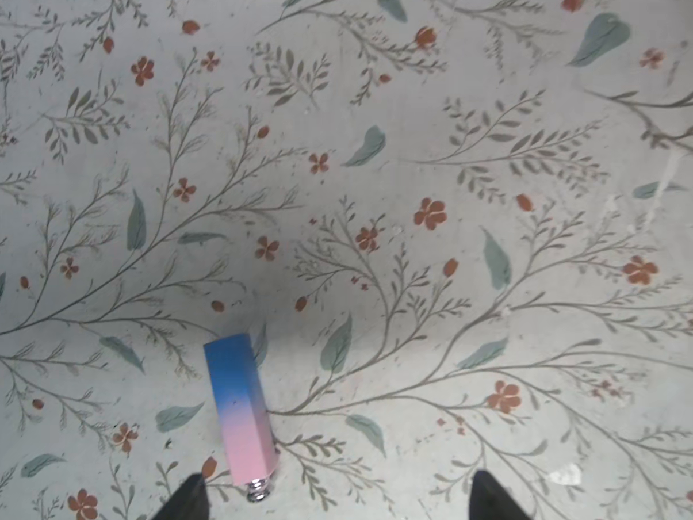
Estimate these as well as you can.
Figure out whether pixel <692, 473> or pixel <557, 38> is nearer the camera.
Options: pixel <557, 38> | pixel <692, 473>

pixel <692, 473>

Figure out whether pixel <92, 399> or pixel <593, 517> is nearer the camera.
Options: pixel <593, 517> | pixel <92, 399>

pixel <593, 517>

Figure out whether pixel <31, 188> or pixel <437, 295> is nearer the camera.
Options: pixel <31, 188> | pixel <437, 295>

pixel <437, 295>

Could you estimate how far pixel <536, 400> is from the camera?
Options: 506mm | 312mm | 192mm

192mm

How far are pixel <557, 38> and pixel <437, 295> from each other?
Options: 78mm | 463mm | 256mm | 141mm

141mm

